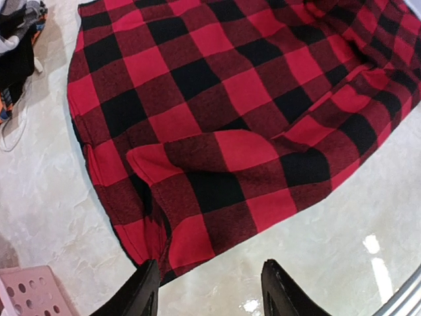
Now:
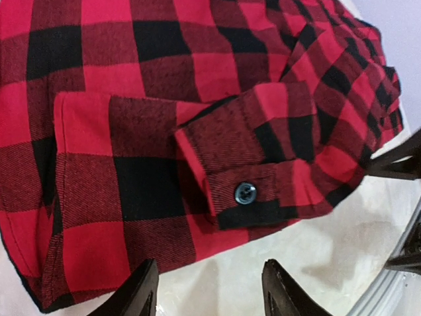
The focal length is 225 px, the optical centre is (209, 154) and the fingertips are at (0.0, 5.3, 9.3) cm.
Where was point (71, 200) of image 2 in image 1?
[171, 211]
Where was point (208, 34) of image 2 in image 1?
[230, 58]
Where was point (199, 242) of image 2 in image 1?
[258, 218]
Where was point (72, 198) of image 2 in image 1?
[171, 209]
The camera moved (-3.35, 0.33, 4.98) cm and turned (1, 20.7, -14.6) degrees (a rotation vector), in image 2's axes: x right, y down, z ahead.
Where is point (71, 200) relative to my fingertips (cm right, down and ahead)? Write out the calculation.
In image 1: (171, 211)
Lens distortion: too large to triangulate
Estimated depth ~ 10.2 cm
Right of the camera ~ -7.3 cm
Down from the camera ~ 2.4 cm
Offset = (right, down, depth) - fingertips = (-7.3, 2.4, 10.2) - (0.0, 5.3, 9.3) = (-7.3, -2.9, 0.9) cm
If I closed now, would that point be between the fingertips? no
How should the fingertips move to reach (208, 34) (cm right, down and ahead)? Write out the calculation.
In image 1: (230, 58)
Lens distortion: too large to triangulate
Estimated depth ~ 17.6 cm
Right of the camera ~ -0.1 cm
Down from the camera ~ -10.4 cm
Offset = (right, down, depth) - fingertips = (-0.1, -10.4, 17.6) - (0.0, 5.3, 9.3) = (-0.1, -15.7, 8.3) cm
If I closed now, would that point be between the fingertips? no
